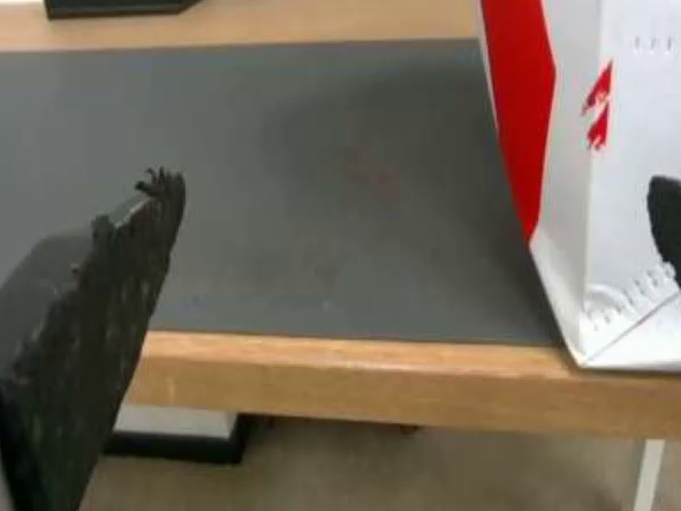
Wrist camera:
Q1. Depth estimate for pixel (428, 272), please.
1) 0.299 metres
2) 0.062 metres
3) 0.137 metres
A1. 1

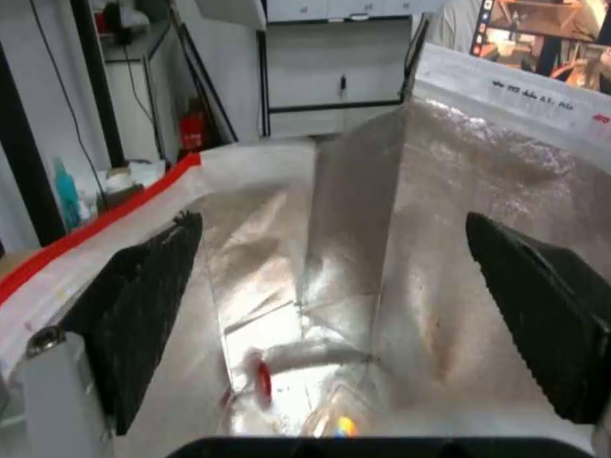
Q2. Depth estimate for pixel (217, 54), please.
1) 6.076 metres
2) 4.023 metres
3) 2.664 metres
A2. 3

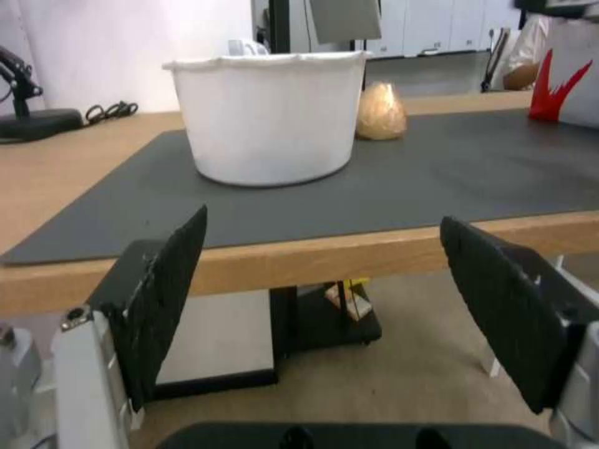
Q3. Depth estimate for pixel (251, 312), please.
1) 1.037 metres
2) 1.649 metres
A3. 1

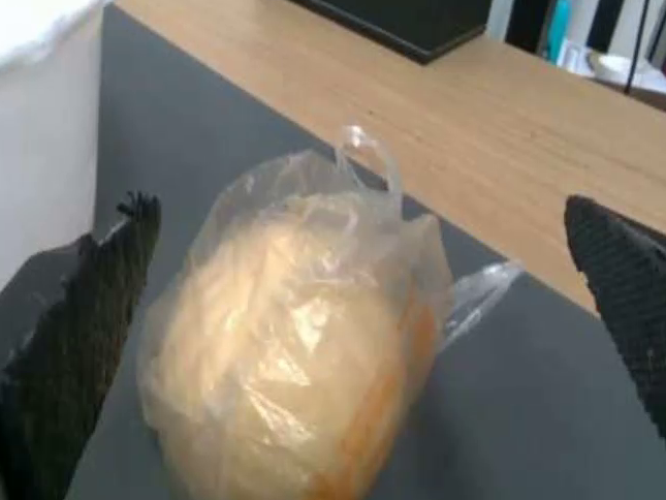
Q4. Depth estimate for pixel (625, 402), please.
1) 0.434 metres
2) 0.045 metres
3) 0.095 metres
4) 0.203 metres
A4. 4

